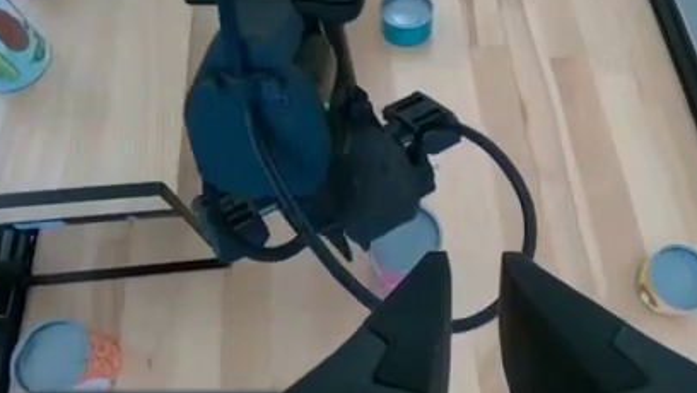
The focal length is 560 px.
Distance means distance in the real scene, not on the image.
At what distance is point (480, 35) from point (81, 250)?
0.499m

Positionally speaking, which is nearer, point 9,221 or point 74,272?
point 9,221

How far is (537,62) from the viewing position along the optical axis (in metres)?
0.633

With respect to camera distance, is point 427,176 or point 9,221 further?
point 9,221

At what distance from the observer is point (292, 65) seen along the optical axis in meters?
0.224

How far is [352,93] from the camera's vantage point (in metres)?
0.327

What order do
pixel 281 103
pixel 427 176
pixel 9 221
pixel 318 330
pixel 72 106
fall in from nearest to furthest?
pixel 281 103 → pixel 427 176 → pixel 9 221 → pixel 72 106 → pixel 318 330

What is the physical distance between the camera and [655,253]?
498mm

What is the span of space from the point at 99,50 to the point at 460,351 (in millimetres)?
418

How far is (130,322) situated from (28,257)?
0.130 metres

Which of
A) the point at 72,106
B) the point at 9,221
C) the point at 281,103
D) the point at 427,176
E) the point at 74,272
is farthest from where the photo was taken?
the point at 74,272

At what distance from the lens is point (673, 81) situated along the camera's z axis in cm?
60.8

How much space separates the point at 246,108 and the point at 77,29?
0.356m

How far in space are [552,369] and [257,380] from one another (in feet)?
1.582

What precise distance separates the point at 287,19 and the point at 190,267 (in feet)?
1.251

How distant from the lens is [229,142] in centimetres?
24.6

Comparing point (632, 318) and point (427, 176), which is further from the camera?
point (632, 318)

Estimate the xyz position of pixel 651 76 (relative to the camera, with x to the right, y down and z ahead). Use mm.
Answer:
(358, -142, 612)

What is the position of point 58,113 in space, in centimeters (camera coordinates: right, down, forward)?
(-23.4, -6.8, 47.6)

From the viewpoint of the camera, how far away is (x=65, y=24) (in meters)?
0.514

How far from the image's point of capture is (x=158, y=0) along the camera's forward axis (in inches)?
20.37

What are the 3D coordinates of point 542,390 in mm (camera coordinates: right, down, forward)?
(27, 27, 75)

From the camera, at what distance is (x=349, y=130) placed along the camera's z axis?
0.323m
